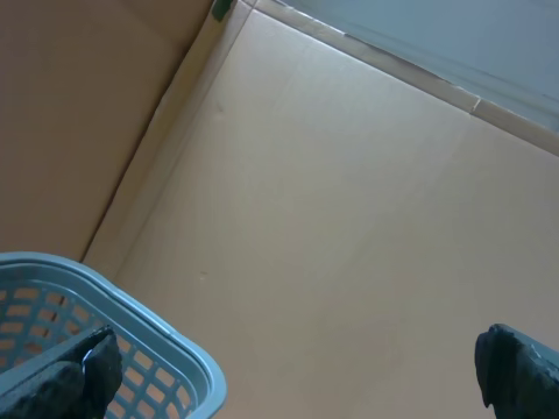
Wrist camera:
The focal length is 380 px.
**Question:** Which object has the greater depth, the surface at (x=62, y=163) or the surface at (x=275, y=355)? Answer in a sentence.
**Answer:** Of the surface at (x=62, y=163) and the surface at (x=275, y=355), the one sitting further away is the surface at (x=275, y=355).

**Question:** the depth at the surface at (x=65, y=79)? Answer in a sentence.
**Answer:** The estimated depth of the surface at (x=65, y=79) from the camera is 57.3 centimetres.

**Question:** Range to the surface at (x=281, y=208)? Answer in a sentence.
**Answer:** The distance between the lens and the surface at (x=281, y=208) is 74.3 centimetres.

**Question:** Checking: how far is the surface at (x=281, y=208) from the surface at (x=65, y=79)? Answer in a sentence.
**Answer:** Going straight from the surface at (x=281, y=208) to the surface at (x=65, y=79) covers 40.8 centimetres.

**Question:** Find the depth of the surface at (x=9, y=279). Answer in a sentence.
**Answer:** Looking through the camera, the surface at (x=9, y=279) is about 46.2 centimetres away.

